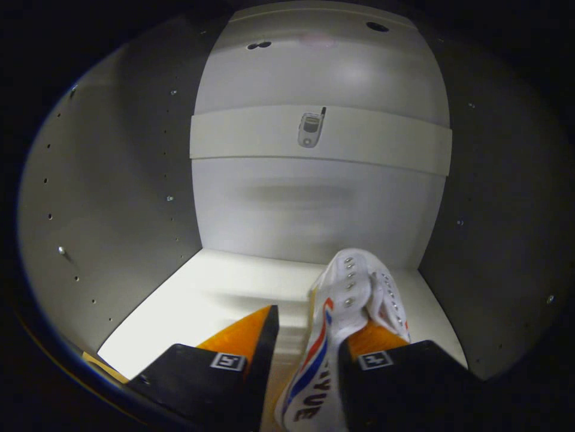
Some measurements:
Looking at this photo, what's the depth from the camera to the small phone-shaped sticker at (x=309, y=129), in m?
0.188 m

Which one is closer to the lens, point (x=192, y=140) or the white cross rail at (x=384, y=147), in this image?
the white cross rail at (x=384, y=147)

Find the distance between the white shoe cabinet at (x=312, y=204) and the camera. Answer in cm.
22.0 cm

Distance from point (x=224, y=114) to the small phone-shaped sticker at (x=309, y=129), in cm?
10.4 cm

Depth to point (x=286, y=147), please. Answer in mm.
201 mm

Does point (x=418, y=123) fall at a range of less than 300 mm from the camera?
yes

